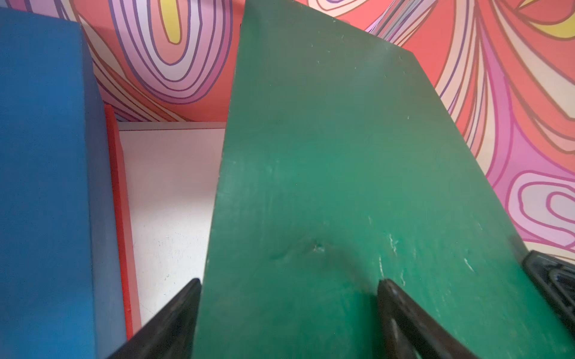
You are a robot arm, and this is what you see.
Q: The surface at (420, 232) or the surface at (182, 209), which one's closer?
A: the surface at (420, 232)
Q: Report the depth value at the surface at (323, 120). Give it in cm. Roughly is fine.
A: 15 centimeters
Q: Say which is more distant from the camera: the surface at (354, 265) or the surface at (272, 75).
A: the surface at (272, 75)
Q: What's the range from the camera to the surface at (470, 282)? Give it in cm. Roughly is fine.
A: 13 centimeters
Q: How far apart, point to point, are the surface at (470, 282) and the surface at (323, 120)? Give it in cm. Roughly is fine.
A: 14 centimeters
Q: At what distance from the camera does the surface at (453, 269) appear? Give it in cm. Roughly is fine.
A: 13 centimeters
Q: The surface at (420, 232) is how far from the surface at (354, 265)? Give it in cm. Roughly is fine.
A: 6 centimeters
